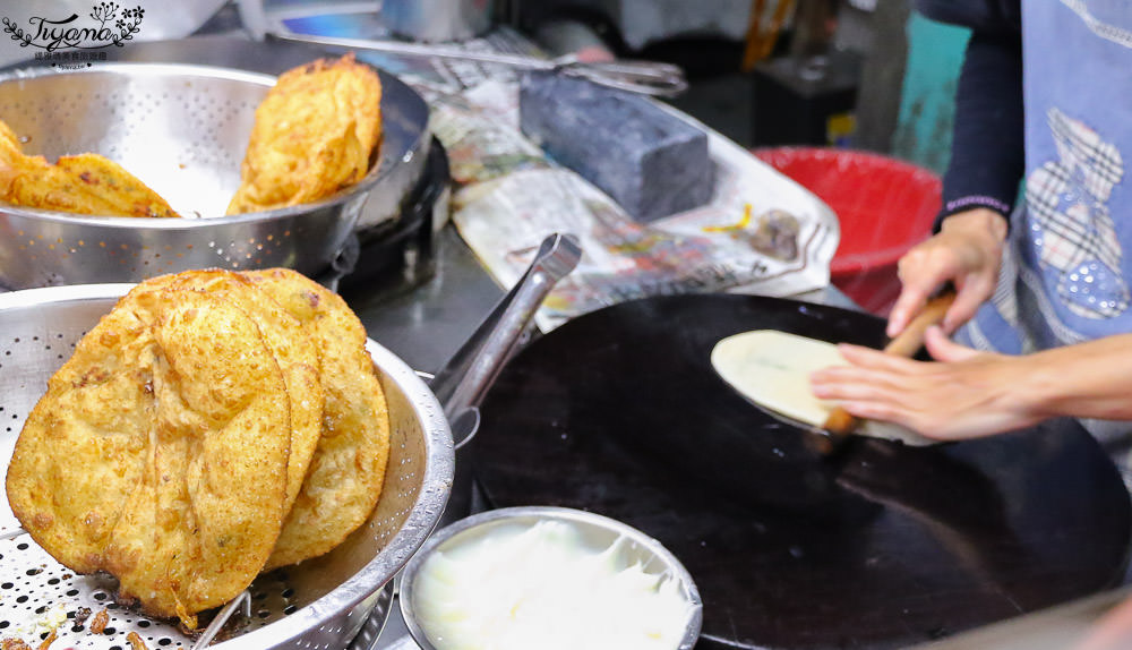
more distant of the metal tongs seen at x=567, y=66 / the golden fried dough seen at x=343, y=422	the metal tongs
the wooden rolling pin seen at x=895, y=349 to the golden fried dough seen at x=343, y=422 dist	46.9 cm
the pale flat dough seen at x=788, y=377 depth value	110.0 cm
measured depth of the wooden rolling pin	110.8 cm
